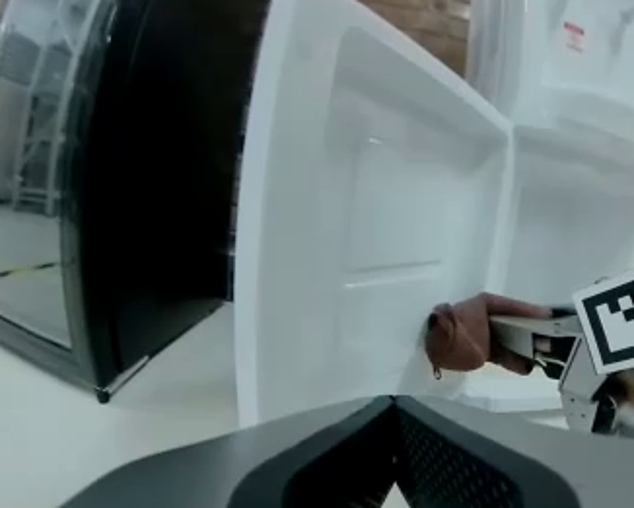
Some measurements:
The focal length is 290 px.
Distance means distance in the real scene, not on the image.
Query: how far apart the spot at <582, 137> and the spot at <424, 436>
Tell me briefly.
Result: Somewhere around 37.9cm.
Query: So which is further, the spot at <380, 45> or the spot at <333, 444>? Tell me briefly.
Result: The spot at <380, 45> is deeper.
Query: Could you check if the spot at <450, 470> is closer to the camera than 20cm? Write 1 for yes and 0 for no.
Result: 1
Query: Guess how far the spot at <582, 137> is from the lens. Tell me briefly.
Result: 24.1cm.
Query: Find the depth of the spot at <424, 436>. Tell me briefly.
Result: Maybe 7.8cm.
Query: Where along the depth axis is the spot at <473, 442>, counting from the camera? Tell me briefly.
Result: 6.3cm, roughly.
